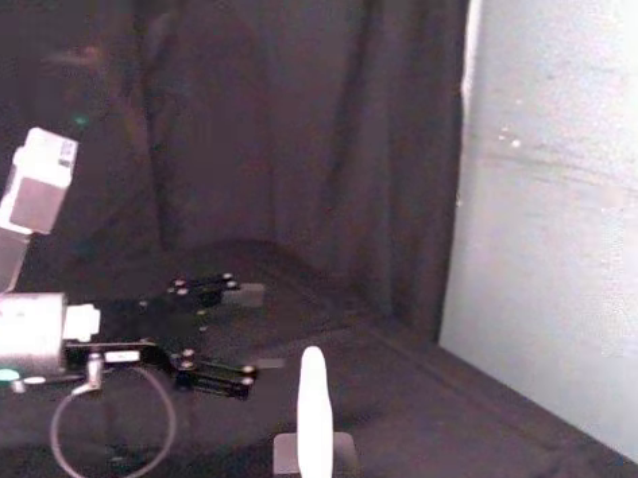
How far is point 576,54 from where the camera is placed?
2.440 ft

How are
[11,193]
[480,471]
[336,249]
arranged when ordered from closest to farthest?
[11,193], [480,471], [336,249]

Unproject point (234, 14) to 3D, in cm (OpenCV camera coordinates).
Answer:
(-12.5, -33.0, 77.6)

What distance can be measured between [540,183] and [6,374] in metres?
0.74

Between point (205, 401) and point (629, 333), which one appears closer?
point (205, 401)

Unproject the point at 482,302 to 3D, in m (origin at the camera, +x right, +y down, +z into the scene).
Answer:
(0.282, 0.111, 0.944)

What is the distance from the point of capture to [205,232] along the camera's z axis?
0.89m

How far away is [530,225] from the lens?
84.5cm

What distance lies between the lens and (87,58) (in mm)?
707

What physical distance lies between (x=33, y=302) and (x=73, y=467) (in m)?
0.15

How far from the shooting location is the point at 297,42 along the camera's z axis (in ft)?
2.70

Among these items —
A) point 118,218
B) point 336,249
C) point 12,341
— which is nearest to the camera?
point 12,341

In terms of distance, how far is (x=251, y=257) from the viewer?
842mm

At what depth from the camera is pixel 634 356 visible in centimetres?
75.0

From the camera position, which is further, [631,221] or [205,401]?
[631,221]

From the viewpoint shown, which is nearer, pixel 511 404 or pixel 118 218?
pixel 511 404

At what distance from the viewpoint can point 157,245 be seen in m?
0.86

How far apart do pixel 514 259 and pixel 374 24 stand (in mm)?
432

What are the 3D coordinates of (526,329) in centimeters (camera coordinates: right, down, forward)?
(33.4, 14.7, 88.0)

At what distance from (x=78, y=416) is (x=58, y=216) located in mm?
404

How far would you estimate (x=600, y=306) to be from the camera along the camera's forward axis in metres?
0.78

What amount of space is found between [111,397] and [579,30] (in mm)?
733

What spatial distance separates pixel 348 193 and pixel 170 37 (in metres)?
0.38
